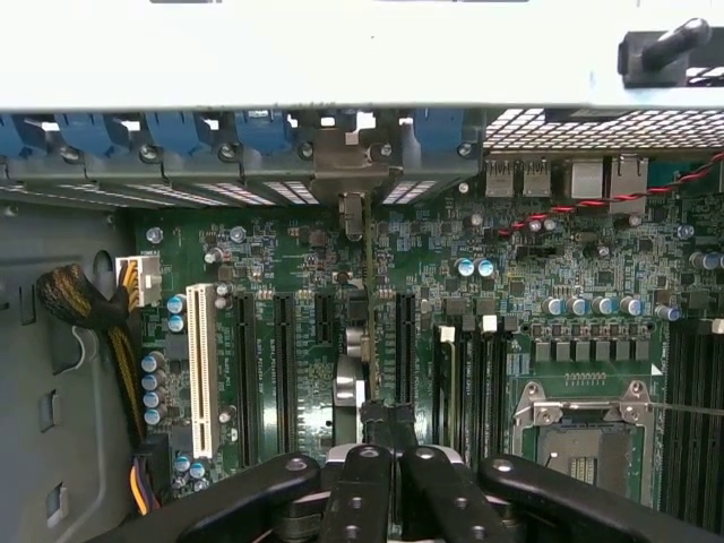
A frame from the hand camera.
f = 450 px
Is the point at (471, 376) nearer to the point the photo was taken from than the point at (242, 130)? Yes or no?

No

quick q: the point at (533, 199) under 9cm from the cam? Yes or no?

No

distance from camera to the point at (645, 346)?

Approximately 22.8cm

The point at (242, 130) from the point at (533, 199), distance?

Approximately 16.7cm

Next, the distance between the point at (645, 346) and the point at (471, 376).

Approximately 9.1cm

Looking at this photo, what's the depth of the point at (326, 371)?

Approximately 23.0cm

Can you tell how far the point at (401, 260) is from the camera?

Approximately 22.7cm

please estimate depth for the point at (399, 285)

Approximately 22.7cm

